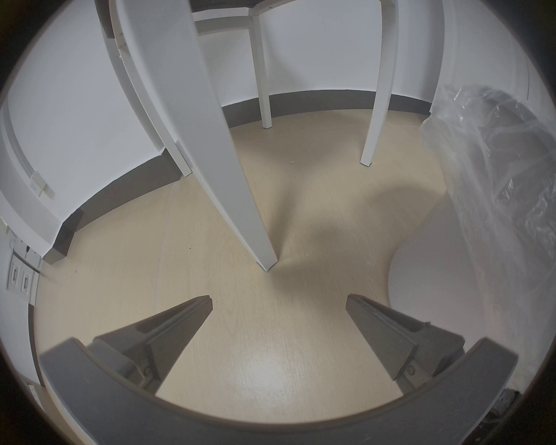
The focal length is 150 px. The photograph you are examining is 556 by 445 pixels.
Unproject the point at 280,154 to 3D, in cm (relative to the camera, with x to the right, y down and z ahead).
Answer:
(0.7, -18.4, 38.3)

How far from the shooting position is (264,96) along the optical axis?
0.397 metres

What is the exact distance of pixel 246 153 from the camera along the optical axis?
0.410 m

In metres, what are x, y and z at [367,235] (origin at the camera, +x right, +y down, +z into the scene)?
(0.153, 0.020, 0.231)

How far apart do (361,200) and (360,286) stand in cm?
16.7

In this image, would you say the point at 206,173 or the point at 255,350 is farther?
the point at 255,350

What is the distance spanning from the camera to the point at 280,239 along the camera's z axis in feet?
0.809

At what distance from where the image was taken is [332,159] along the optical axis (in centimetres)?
34.8

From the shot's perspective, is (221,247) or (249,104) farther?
(249,104)

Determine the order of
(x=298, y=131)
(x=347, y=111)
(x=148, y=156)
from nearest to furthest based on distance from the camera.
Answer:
(x=148, y=156) < (x=298, y=131) < (x=347, y=111)

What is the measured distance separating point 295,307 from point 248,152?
408mm

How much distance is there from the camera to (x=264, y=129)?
49.1cm

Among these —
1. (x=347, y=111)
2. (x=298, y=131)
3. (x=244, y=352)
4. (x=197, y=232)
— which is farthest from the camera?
(x=347, y=111)

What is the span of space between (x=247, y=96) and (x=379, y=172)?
1.760ft

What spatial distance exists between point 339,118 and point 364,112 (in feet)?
0.612

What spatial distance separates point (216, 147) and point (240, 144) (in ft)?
1.469

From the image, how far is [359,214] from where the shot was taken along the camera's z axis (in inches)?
10.00

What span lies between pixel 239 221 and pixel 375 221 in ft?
0.799

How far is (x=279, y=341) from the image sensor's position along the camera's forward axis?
16.4 centimetres

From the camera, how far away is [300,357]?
0.150 m

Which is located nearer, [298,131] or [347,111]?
[298,131]

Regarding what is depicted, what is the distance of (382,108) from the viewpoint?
0.208 m

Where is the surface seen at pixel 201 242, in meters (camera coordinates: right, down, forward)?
(-0.143, 0.036, 0.262)
